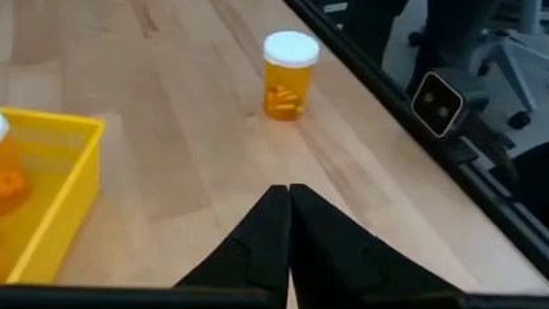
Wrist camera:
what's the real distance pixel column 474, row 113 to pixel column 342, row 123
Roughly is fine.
10 cm
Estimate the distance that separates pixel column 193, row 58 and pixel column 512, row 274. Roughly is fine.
33 cm
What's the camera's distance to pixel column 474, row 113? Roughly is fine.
34 cm
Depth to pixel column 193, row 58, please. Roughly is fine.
43 cm
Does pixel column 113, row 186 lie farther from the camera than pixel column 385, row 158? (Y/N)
N
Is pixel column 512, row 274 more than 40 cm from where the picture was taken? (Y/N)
N
